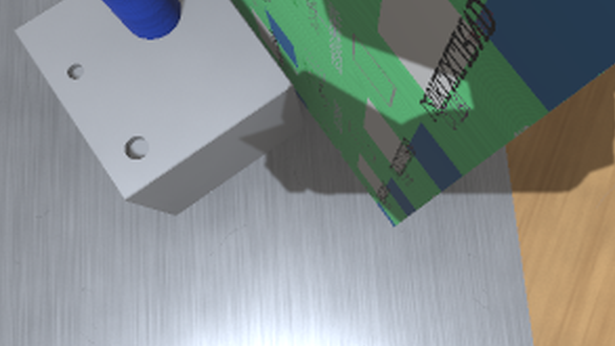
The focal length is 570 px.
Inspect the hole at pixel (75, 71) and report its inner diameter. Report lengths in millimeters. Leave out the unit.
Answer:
6
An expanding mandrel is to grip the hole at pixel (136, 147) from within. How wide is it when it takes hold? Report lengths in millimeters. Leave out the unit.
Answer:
9
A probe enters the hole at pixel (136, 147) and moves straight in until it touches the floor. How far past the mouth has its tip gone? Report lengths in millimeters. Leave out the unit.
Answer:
5
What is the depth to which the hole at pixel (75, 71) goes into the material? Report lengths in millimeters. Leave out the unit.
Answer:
4
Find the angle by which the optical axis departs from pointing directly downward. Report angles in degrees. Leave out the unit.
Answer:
10
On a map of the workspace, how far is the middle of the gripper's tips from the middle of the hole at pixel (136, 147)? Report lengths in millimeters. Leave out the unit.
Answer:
116
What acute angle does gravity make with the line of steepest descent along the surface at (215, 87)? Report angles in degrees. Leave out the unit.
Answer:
90
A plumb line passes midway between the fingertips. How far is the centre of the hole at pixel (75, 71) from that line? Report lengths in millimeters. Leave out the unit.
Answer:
154
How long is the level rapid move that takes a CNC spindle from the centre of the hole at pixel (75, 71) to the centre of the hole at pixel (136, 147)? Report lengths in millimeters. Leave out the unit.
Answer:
38
